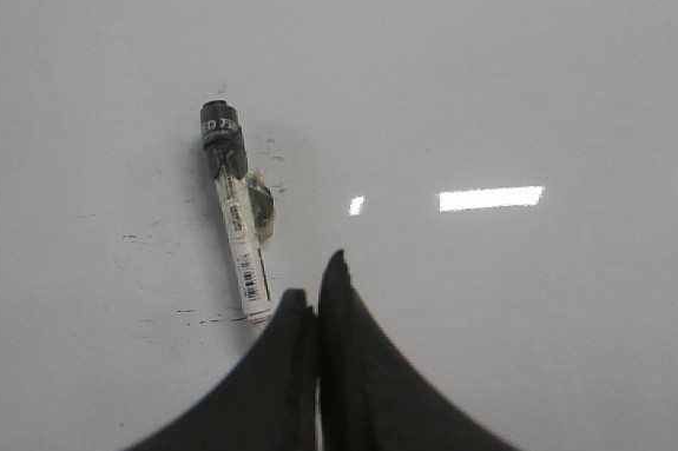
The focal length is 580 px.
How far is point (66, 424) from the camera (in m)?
0.314
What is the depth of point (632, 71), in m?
0.335
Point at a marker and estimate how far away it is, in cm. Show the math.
Position in the image: (223, 146)
Edge pixels: (214, 100), (258, 321)
Apparent span = sqrt((258 - 214)**2 + (321 - 100)**2) = 225 px
Physical span ~ 11.6 cm
Distance from the camera = focal length * physical span / apparent span = 580 * 11.6 / 225 = 29.9 cm
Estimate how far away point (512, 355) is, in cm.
32.0
